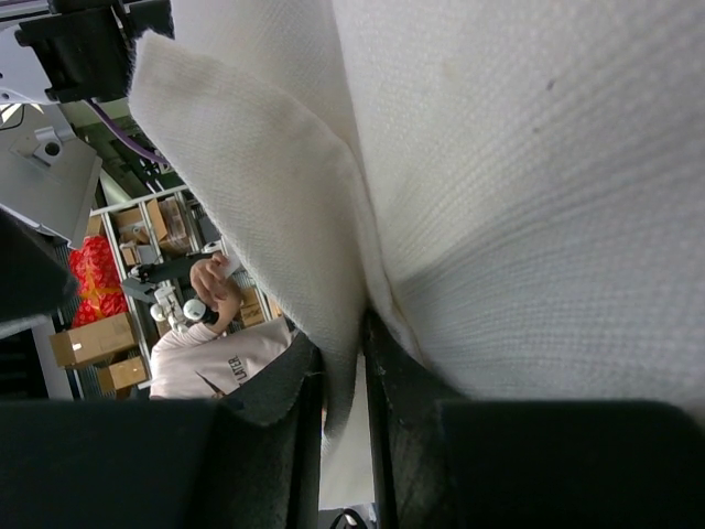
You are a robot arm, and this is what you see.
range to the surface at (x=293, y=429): 0.06 m
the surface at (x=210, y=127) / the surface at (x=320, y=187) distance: 0.03 m
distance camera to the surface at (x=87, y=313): 3.46 m
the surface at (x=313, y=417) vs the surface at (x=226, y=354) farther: The surface at (x=226, y=354)
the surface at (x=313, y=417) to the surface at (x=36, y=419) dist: 0.06 m
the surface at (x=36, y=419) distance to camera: 0.03 m
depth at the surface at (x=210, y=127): 0.11 m
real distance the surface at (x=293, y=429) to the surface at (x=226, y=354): 1.11 m
